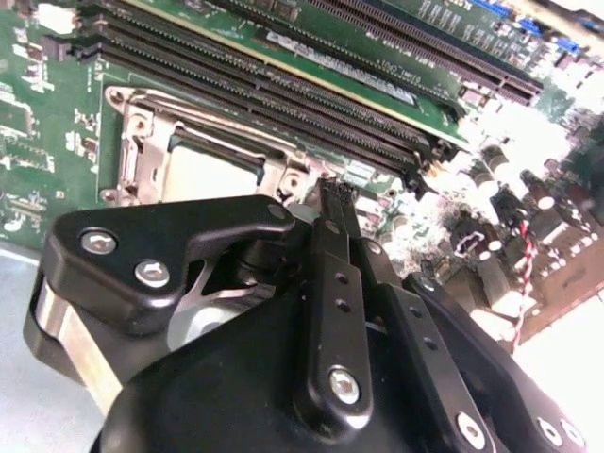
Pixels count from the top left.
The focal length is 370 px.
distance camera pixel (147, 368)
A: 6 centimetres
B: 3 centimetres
A: 6 centimetres
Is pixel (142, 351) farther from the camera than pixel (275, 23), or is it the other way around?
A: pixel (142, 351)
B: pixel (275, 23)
B: pixel (275, 23)
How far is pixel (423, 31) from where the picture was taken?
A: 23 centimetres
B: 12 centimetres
B: 12 centimetres
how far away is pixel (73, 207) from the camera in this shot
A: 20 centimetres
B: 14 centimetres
A: 20 centimetres
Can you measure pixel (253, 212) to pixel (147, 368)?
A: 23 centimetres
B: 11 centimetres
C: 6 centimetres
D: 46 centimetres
C: 6 centimetres
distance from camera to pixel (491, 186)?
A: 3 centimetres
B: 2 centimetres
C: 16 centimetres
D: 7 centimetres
C: 16 centimetres
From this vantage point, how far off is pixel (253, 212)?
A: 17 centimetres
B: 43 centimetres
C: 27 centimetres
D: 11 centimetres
D: 11 centimetres
